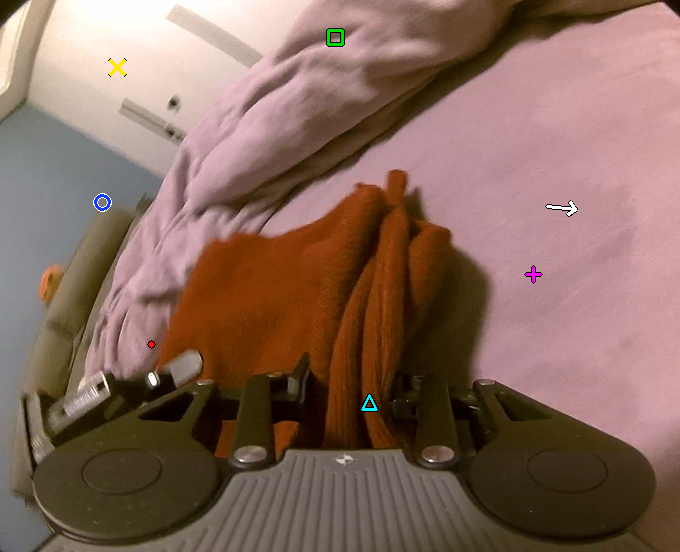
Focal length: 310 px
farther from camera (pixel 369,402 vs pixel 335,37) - Pixel 335,37.
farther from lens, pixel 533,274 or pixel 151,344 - Pixel 151,344.
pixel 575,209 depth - 125 millimetres.
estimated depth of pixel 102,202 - 1673 millimetres.
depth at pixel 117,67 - 1302 millimetres.
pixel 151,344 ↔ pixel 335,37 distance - 806 millimetres.
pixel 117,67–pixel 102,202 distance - 963 millimetres.
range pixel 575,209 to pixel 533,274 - 42 millimetres.
